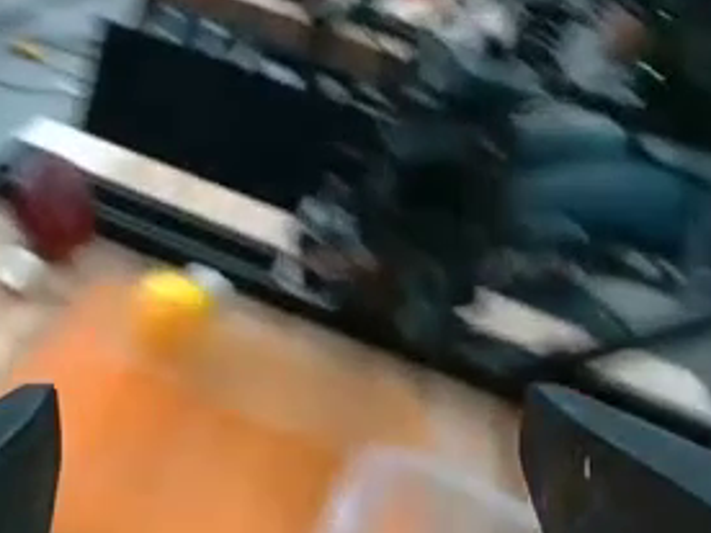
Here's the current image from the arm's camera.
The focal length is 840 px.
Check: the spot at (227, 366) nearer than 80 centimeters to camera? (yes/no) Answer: yes
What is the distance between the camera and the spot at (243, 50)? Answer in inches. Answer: approximately 67.7 inches
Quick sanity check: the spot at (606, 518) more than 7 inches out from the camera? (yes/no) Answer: no
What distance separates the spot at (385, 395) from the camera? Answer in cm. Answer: approximately 70.6 centimeters
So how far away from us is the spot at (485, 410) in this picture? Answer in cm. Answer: approximately 74.1 centimeters
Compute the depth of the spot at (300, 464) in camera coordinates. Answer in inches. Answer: approximately 23.6 inches
